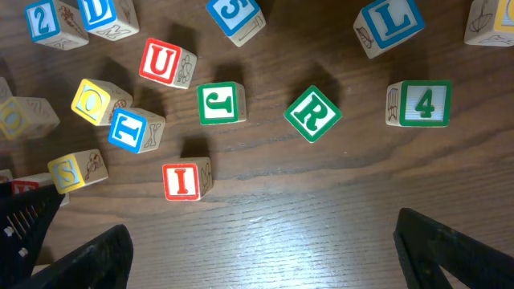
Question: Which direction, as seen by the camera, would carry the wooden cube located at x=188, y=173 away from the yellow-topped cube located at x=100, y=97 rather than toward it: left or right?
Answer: Right.

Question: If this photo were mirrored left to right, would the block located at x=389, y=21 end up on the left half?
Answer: Yes.

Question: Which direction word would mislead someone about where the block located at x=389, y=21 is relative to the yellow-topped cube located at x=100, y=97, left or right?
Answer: Left.

